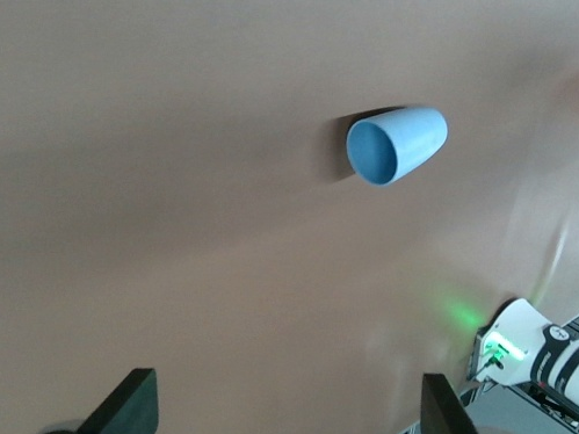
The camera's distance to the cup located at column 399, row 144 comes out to 467 mm.
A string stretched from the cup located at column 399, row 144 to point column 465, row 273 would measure 424 mm.
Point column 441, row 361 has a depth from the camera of 886 mm.
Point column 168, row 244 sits 450 mm from the camera.
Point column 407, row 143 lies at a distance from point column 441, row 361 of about 583 mm.
